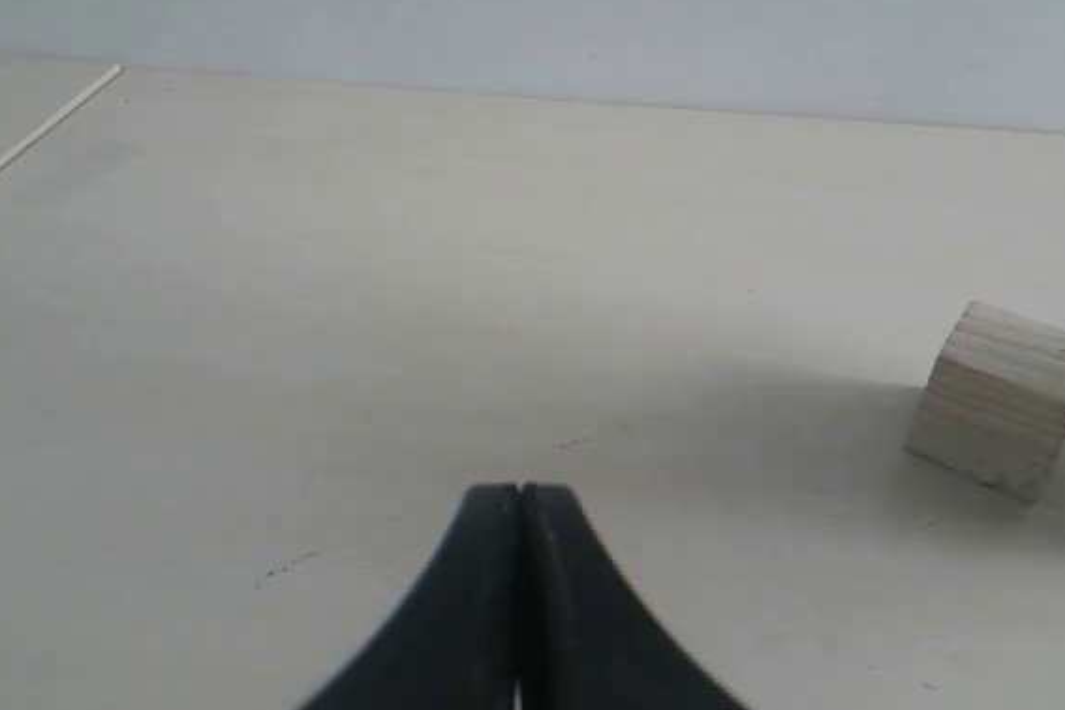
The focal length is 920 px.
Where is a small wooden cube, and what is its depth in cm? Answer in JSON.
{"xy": [1007, 385], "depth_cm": 34.3}
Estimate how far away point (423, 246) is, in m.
0.501
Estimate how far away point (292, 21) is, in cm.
65.6
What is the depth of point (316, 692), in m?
0.289
